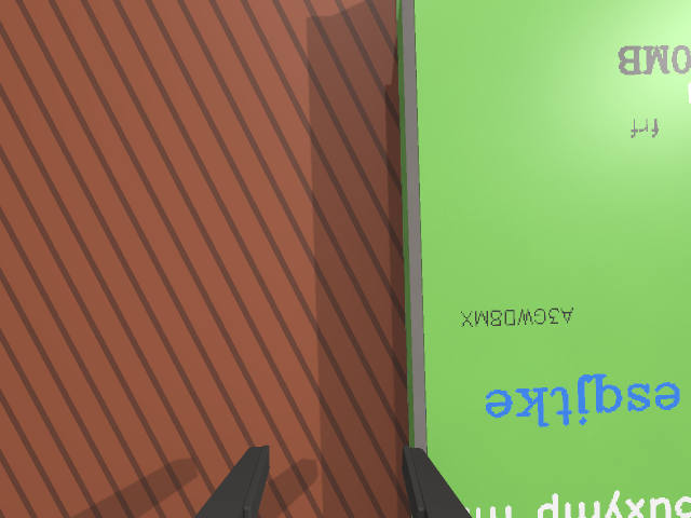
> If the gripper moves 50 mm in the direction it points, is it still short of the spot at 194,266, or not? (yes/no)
no
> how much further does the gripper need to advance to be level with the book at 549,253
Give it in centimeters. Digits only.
0.6
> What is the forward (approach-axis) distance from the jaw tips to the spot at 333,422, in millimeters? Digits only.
23
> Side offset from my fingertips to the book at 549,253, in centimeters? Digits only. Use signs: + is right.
5.0
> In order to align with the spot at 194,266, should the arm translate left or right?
left
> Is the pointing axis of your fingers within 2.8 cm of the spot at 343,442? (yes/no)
yes
